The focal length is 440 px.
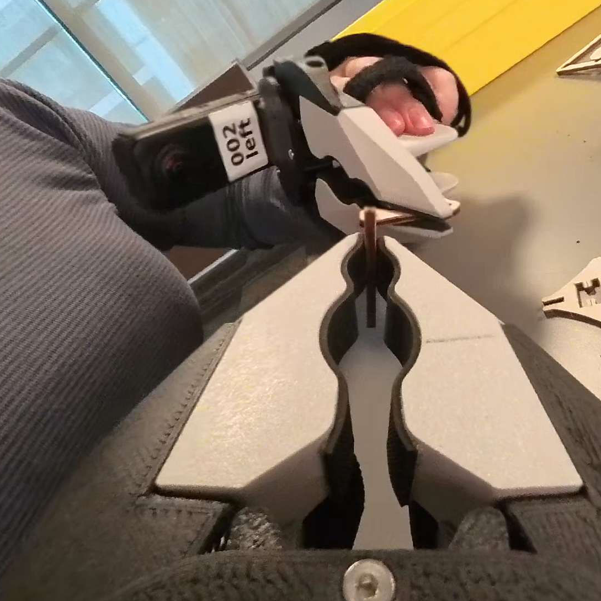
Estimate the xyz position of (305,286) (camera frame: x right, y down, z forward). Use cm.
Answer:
(0.3, -0.4, 10.9)

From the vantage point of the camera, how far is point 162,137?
0.769ft

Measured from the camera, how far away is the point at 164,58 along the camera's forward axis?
262.4 cm

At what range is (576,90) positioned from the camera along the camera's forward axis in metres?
0.29

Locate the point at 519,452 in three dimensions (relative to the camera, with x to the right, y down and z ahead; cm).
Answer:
(3.4, 2.3, 6.5)

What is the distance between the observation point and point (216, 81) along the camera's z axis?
257.1 cm

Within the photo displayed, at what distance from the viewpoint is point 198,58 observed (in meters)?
2.61

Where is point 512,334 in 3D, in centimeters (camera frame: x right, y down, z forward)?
(4.5, 0.7, 8.7)

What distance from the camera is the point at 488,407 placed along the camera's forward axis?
0.240 ft

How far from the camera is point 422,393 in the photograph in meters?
0.08

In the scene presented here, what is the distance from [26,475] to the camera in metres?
0.21

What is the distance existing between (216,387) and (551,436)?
0.192ft

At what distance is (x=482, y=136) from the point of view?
33.3 cm
